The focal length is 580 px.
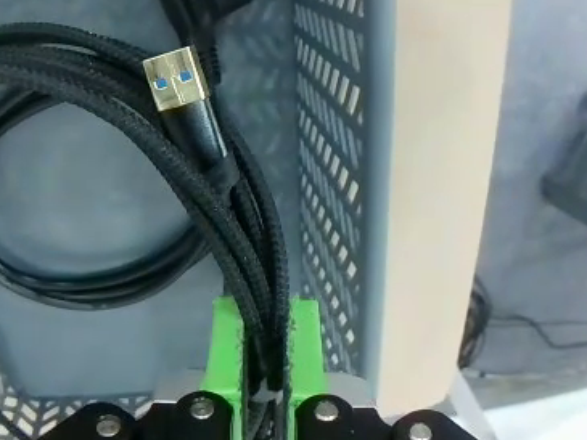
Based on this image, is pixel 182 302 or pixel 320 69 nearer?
pixel 320 69

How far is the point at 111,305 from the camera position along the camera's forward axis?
0.325 meters

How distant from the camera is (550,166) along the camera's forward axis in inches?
53.81

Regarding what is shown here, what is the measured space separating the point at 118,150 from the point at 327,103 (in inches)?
4.83

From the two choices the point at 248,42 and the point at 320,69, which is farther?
the point at 248,42

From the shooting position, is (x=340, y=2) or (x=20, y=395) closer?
(x=340, y=2)

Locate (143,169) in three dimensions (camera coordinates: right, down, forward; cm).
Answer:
(-7.9, -2.6, 30.3)

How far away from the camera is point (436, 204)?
1.141 feet

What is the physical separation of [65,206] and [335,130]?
16.6 cm

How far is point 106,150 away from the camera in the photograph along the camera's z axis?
0.295m

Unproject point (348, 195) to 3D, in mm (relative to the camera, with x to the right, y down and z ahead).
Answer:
(20, -9, 219)

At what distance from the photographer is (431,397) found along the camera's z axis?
430 millimetres

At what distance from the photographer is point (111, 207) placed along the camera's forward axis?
0.310m

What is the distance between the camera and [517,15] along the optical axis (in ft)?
3.836

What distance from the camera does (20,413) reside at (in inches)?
13.70

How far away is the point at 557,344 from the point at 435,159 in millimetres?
1577

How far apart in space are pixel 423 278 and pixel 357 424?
279 mm

